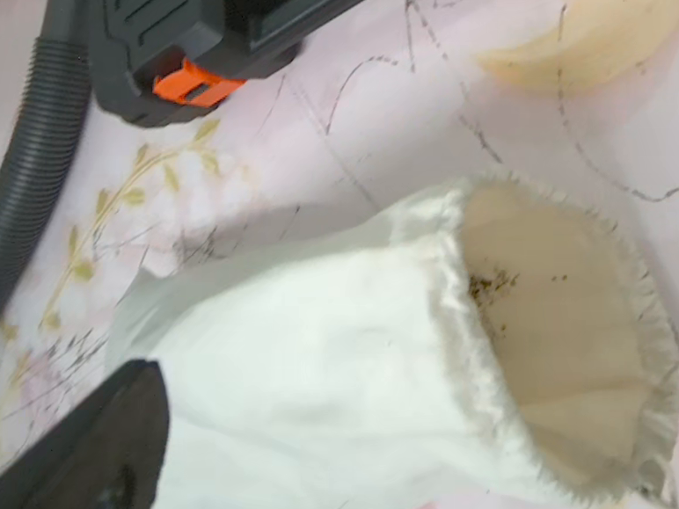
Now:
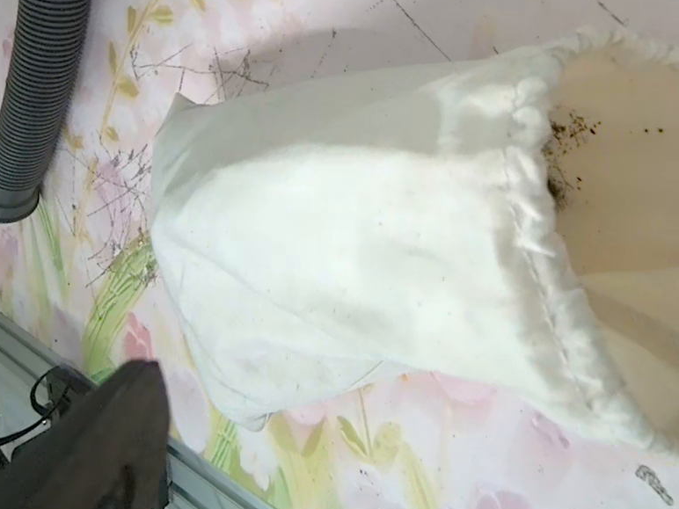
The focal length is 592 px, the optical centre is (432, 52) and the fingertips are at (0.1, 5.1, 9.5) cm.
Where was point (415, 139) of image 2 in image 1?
[373, 241]
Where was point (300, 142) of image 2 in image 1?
[277, 265]
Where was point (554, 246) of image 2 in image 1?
[468, 304]
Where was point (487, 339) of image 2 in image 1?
[420, 387]
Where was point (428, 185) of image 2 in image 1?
[382, 269]
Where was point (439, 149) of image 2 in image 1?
[391, 242]
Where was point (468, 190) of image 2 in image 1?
[410, 265]
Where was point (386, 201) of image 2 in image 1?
[348, 295]
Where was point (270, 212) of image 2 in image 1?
[243, 332]
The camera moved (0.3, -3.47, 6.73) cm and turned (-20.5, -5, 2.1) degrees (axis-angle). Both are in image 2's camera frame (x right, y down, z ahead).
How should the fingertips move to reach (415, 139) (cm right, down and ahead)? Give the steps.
Match in image 1: (373, 241)
Lens distortion: small, but non-square pixels can throw off triangulation
Depth: about 14.7 cm
Right of the camera: about -0.4 cm
Down from the camera: about 2.0 cm
From the fingertips = (right, down, depth) - fingertips = (-0.4, 2.0, 14.7) - (0.1, 5.1, 9.5) = (-0.5, -3.1, 5.2) cm
If I closed now, would that point be between the fingertips? no
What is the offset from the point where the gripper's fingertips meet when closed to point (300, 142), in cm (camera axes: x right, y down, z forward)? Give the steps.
Match in image 1: (277, 265)
Lens distortion: small, but non-square pixels can throw off triangulation
Depth: about 18.8 cm
Right of the camera: about -4.2 cm
Down from the camera: about 2.7 cm
From the fingertips = (right, down, depth) - fingertips = (-4.2, 2.7, 18.8) - (0.1, 5.1, 9.5) = (-4.3, -2.4, 9.3) cm
If I closed now, would that point be between the fingertips? no
